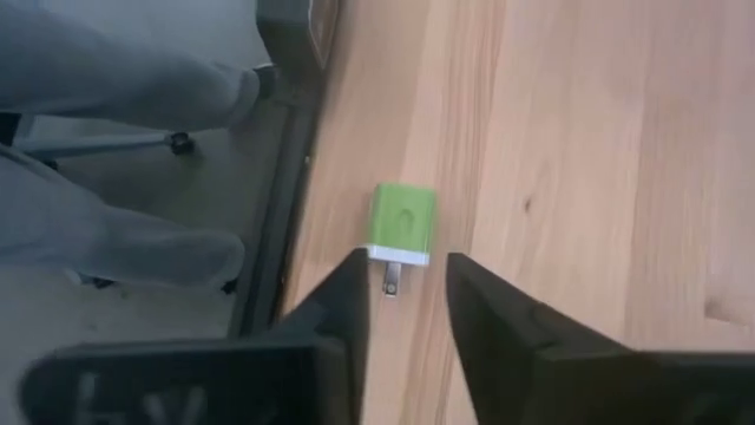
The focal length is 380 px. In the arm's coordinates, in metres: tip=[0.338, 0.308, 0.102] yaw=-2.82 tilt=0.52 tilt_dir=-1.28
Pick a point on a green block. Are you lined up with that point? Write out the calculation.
Green block: at (401, 224)
Going straight down, the gripper lands at: (394, 274)
Offset right in the image ≈ 0.003 m
Offset up in the image ≈ 0.023 m
Image right, in the arm's axes = (cos(yaw), sin(yaw)) = (cos(-2.82), sin(-2.82)) = (-0.949, -0.316)
Image up, in the arm's axes = (-sin(yaw), cos(yaw)) = (0.316, -0.949)
Move = offset right × image right + offset up × image up = 0.003 × (-0.949, -0.316) + 0.023 × (0.316, -0.949) = (0.004, -0.023) m
Goal = tip + move = (0.338, 0.308) + (0.004, -0.023) = (0.342, 0.285) m
Length of the move = √(0.004² + (-0.023)²) = 0.023 m
Lined up (within 0.02 m)? 0.023 ≥ 0.02, so no
